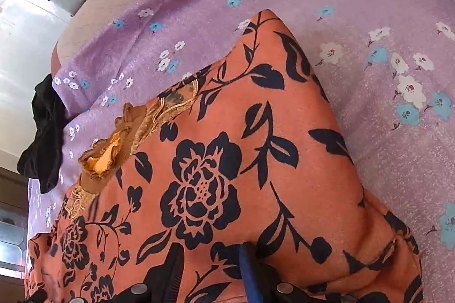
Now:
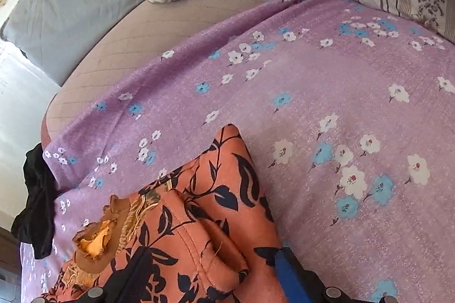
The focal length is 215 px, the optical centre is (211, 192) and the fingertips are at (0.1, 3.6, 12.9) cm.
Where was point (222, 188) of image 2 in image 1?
[262, 67]
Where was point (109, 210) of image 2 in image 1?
[122, 121]
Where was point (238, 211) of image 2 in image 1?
[284, 89]
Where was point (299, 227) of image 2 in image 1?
[357, 126]
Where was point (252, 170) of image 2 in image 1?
[299, 48]
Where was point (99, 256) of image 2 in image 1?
[106, 171]
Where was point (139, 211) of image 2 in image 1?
[157, 115]
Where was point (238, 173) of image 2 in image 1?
[282, 49]
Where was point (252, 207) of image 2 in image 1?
[303, 82]
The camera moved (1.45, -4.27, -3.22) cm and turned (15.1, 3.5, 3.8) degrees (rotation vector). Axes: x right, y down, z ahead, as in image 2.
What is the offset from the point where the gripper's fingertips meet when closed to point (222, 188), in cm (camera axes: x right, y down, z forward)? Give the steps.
Match in image 1: (262, 67)
Lens distortion: too large to triangulate
Depth by eye ≈ 15.6 cm
Right of the camera = (x - centre x) * depth / focal length = (222 - 211) * 15.6 / 215 = 0.8 cm
Down from the camera = (y - centre y) * depth / focal length = (188 - 192) * 15.6 / 215 = -0.3 cm
Offset = (right, down, depth) - fingertips = (0.8, -0.3, 15.6) - (0.1, 3.6, 12.9) = (0.7, -3.9, 2.7) cm
Is that point where the fingertips would close? no
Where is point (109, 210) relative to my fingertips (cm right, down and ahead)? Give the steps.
Match in image 1: (122, 121)
Lens distortion: too large to triangulate
Depth by eye ≈ 29.4 cm
Right of the camera ≈ -15.2 cm
Down from the camera ≈ 2.7 cm
Offset = (right, down, depth) - fingertips = (-15.2, 2.7, 29.4) - (0.1, 3.6, 12.9) = (-15.3, -0.9, 16.5) cm
Is that point where the fingertips would close? no
